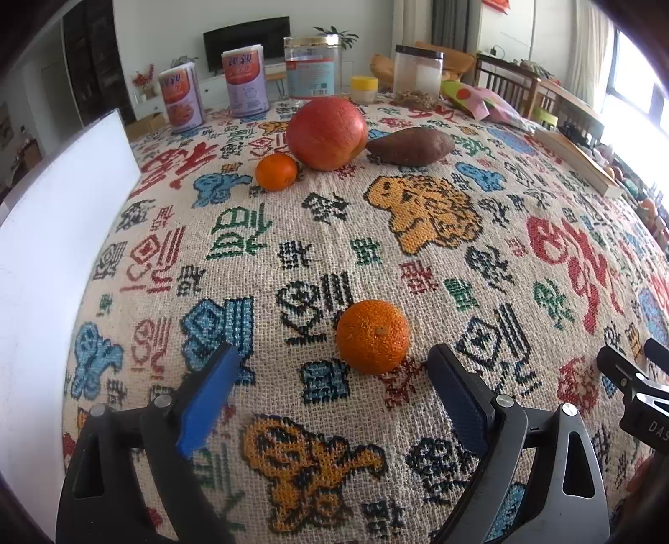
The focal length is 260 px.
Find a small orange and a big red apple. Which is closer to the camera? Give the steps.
Small orange: pixel (372, 331), depth: about 9.9 cm
Big red apple: pixel (326, 134), depth: about 17.5 cm
Depths: 9.9 < 17.5
Closer to the camera: small orange
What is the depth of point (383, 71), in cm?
140.3
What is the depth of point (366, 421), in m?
0.10
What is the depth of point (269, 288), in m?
0.14
